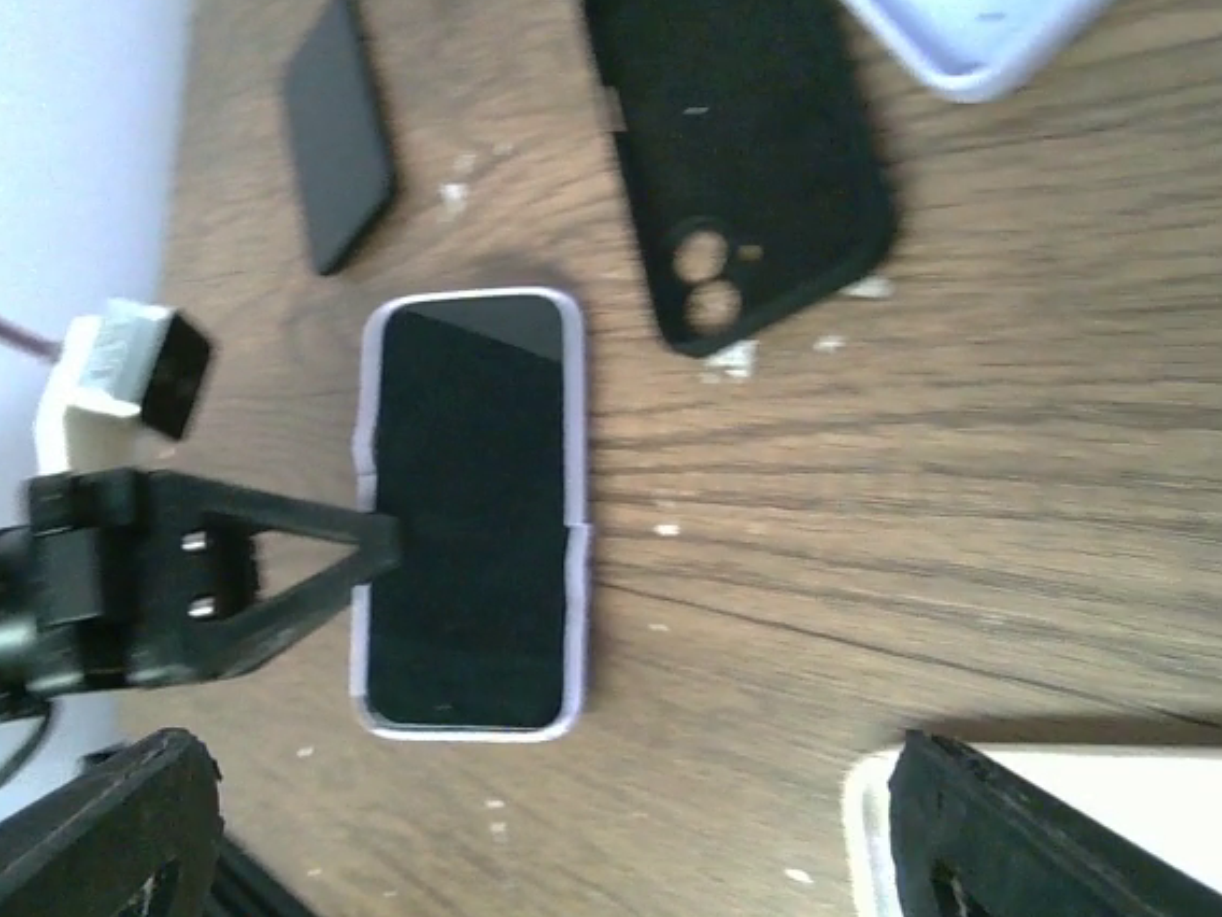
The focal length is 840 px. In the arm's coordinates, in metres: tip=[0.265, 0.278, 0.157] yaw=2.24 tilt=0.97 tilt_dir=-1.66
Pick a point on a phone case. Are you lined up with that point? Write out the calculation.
Phone case: at (732, 106)
Spot straight below the gripper: (1005, 706)
Offset right in the image: about -0.058 m
Offset up in the image: about 0.172 m
Image right, in the arm's axes = (cos(yaw), sin(yaw)) = (cos(2.24), sin(2.24)) = (-0.620, 0.784)
Image up, in the arm's axes = (-sin(yaw), cos(yaw)) = (-0.784, -0.620)
Move = offset right * image right + offset up * image up = -0.058 * (-0.620, 0.784) + 0.172 * (-0.784, -0.620) = (-0.099, -0.152) m
Target = tip + move = (0.265, 0.278) + (-0.099, -0.152) = (0.166, 0.126) m
Length of the move = sqrt((-0.099)^2 + (-0.152)^2) = 0.181 m
Lined up (within 0.02 m)? 0.181 >= 0.02, so no
